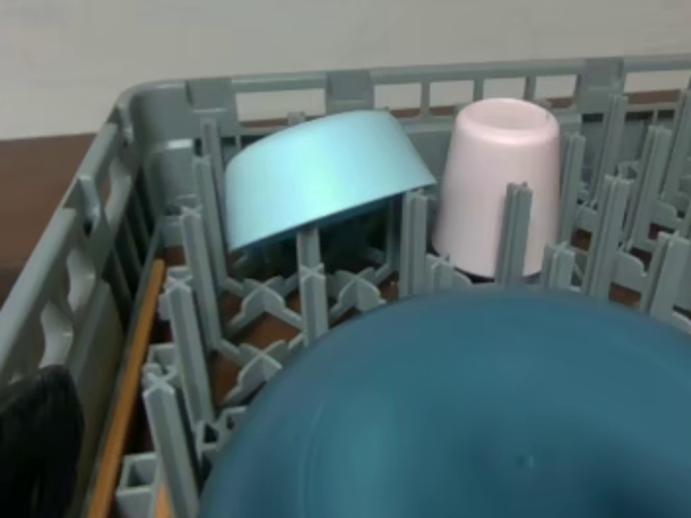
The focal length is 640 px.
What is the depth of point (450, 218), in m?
0.347
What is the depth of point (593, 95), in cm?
45.5
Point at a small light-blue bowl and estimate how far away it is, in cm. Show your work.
Pixel: (342, 161)
Edge pixels: (226, 202), (409, 139)
Size in the image = √((409 − 226)² + (202 − 139)²) = 194 px
Physical size ≈ 9.7 cm
Depth = focal length × physical size / size in the image = 640 × 9.7 / 194 = 32.0 cm
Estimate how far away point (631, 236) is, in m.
0.413
